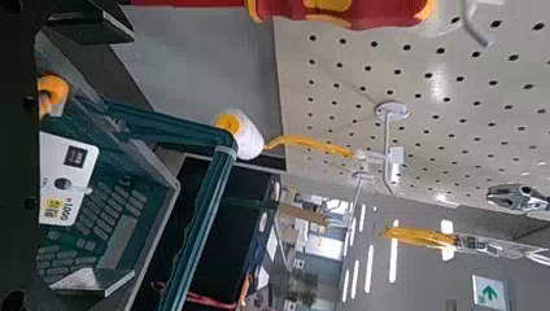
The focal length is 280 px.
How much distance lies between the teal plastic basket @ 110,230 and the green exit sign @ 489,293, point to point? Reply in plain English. 2.974 metres
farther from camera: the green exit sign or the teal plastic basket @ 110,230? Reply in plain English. The green exit sign lies farther out.
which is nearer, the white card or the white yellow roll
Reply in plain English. I'd say the white card.
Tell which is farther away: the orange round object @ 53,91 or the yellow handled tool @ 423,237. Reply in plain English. The yellow handled tool, it's more distant.
